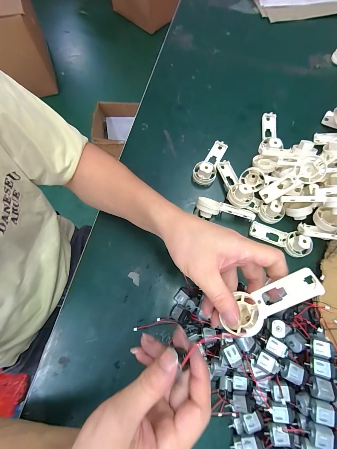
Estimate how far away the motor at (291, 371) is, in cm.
24.0
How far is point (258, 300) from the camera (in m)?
0.20
